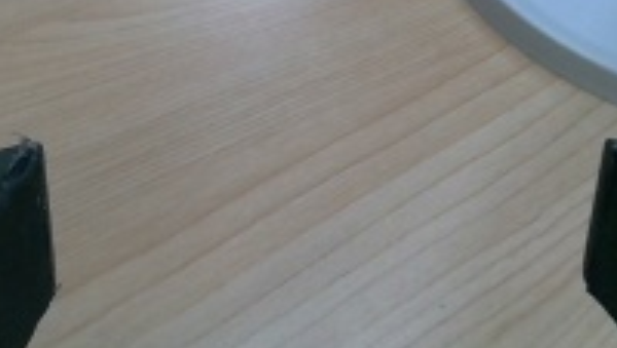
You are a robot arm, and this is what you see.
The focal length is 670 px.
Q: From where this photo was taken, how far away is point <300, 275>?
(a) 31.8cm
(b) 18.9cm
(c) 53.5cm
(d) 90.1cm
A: (b)
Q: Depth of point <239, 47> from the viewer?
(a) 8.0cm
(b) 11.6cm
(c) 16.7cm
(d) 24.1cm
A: (d)
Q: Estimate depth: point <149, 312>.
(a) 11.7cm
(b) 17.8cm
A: (b)
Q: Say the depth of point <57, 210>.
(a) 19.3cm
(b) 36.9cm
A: (a)
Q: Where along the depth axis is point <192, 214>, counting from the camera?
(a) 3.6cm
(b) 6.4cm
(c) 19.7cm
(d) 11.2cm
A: (c)
